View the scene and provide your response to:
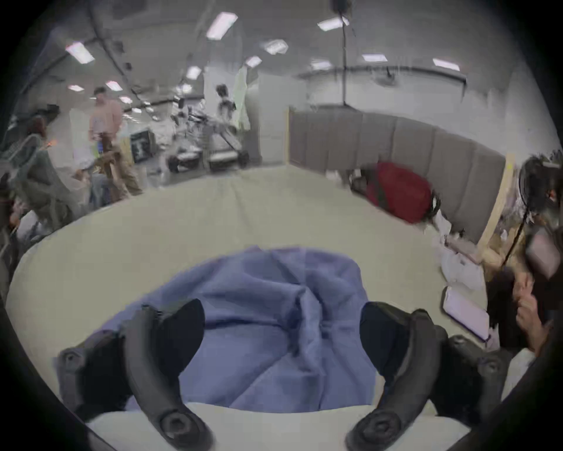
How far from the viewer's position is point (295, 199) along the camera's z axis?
0.565 metres

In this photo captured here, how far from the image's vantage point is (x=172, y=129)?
101.03 inches

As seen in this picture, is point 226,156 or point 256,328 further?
point 226,156

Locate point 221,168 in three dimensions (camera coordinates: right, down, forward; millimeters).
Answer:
(-1006, -951, 2553)

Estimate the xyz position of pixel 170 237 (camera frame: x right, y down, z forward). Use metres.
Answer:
(-0.268, 0.029, 0.346)

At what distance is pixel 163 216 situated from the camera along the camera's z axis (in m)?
0.432

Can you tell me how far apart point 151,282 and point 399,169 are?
0.750 meters

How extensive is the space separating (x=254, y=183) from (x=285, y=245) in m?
0.448

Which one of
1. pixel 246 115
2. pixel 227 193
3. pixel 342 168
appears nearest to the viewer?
pixel 227 193

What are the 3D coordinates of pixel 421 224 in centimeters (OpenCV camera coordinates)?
(48.5, -0.6, 44.7)

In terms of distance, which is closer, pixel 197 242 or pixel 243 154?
pixel 197 242

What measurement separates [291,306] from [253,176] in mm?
723

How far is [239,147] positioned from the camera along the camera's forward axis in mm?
2703

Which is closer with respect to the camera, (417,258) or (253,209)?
(417,258)

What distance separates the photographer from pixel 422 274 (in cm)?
27.3

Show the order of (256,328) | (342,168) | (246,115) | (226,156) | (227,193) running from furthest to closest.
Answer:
(246,115)
(226,156)
(342,168)
(227,193)
(256,328)

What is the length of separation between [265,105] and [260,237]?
3.003 meters

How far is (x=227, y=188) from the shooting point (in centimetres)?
64.6

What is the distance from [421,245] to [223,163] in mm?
2766

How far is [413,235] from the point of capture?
0.403m

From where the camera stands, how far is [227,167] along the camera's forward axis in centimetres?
258.8

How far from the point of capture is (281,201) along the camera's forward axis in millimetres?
545

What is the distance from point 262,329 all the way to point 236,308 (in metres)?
0.044
